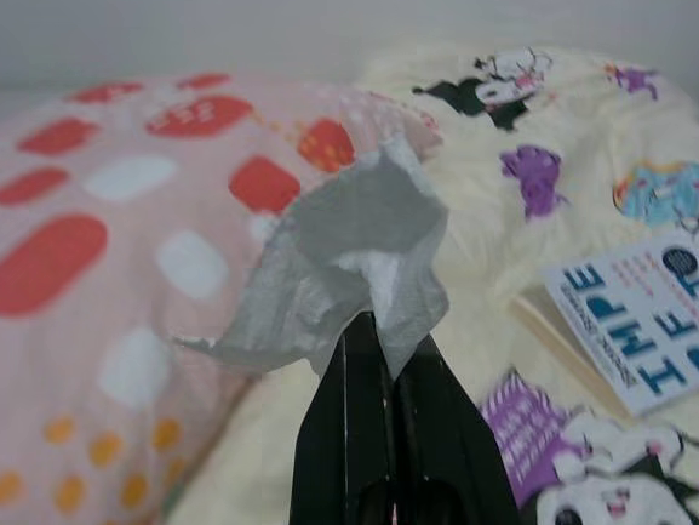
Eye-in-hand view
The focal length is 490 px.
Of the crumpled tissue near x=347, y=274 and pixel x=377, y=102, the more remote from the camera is pixel x=377, y=102.
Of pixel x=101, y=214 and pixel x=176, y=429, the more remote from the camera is pixel x=101, y=214.
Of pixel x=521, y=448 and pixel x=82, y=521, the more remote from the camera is pixel x=521, y=448.
